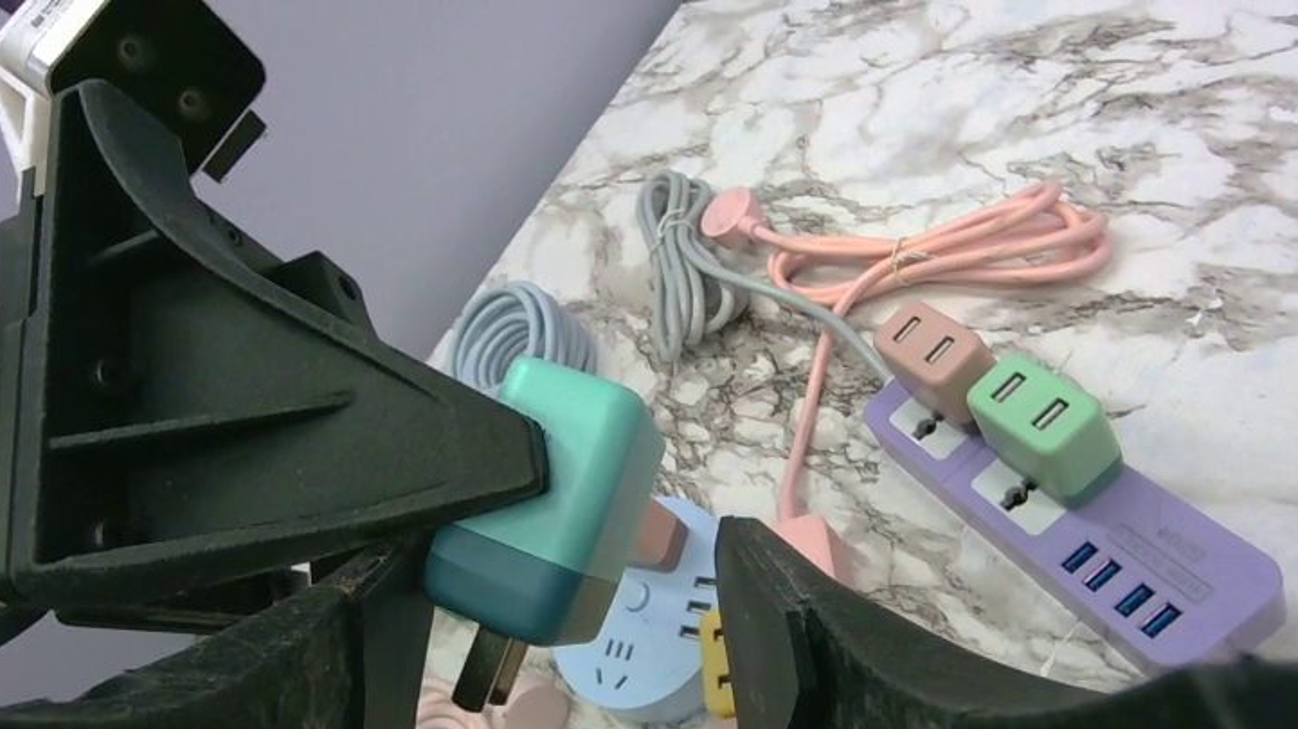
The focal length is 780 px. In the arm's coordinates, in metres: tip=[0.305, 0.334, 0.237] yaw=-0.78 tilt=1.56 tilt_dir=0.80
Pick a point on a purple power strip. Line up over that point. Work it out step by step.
Purple power strip: pixel (1151, 571)
Where the gripper would land: (578, 533)
Offset right in the image ≈ 0.096 m
Offset up in the image ≈ 0.045 m (measured parallel to the ground, though from here the point appears below the landing spot)
Image right, in the arm's axes = (cos(yaw), sin(yaw)) = (cos(-0.78), sin(-0.78)) = (0.711, -0.703)
Image up, in the arm's axes = (-sin(yaw), cos(yaw)) = (0.703, 0.711)
Move = offset right × image right + offset up × image up = 0.096 × (0.711, -0.703) + 0.045 × (0.703, 0.711) = (0.100, -0.035) m
Target = tip + move = (0.305, 0.334) + (0.100, -0.035) = (0.405, 0.299) m
Distance to move = √(0.100² + (-0.035)²) = 0.106 m
Lined up to begin with (within 0.02 m)? 0.106 ≥ 0.02, so no
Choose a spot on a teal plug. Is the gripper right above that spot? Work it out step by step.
Teal plug: pixel (526, 562)
Where the gripper would land: (578, 533)
Offset right in the image ≈ 0.005 m (measured parallel to the ground, though from here the point appears left of the landing spot)
Offset up in the image ≈ -0.018 m
Image right, in the arm's axes = (cos(yaw), sin(yaw)) = (cos(-0.78), sin(-0.78)) = (0.711, -0.703)
Image up, in the arm's axes = (-sin(yaw), cos(yaw)) = (0.703, 0.711)
Move = offset right × image right + offset up × image up = 0.005 × (0.711, -0.703) + (-0.018) × (0.703, 0.711) = (-0.009, -0.016) m
Target = tip + move = (0.305, 0.334) + (-0.009, -0.016) = (0.296, 0.318) m
Distance to move = √((-0.009)² + (-0.016)²) = 0.018 m
Lined up (within 0.02 m)? 0.018 < 0.02, so yes
